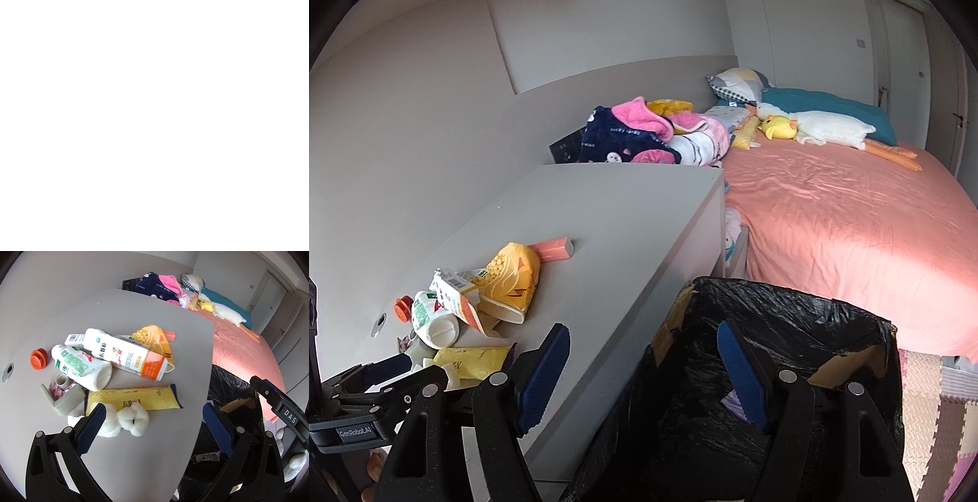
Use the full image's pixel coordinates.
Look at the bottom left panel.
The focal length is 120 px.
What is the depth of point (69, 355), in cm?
15.3
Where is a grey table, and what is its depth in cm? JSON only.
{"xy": [135, 443], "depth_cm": 14.5}
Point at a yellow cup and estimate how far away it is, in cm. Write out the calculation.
Location: (154, 338)
Endpoints: (140, 328), (173, 360)
Size in pixels = √((173 - 140)² + (360 - 328)²) = 46 px
Actual size ≈ 8.9 cm
Depth = focal length · actual size / size in pixels = 120 · 8.9 / 46 = 23.2 cm
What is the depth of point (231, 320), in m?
1.272
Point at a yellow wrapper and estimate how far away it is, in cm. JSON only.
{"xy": [133, 399], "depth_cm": 16.3}
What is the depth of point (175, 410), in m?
0.186
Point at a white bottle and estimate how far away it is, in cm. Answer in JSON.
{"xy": [81, 366], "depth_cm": 15.1}
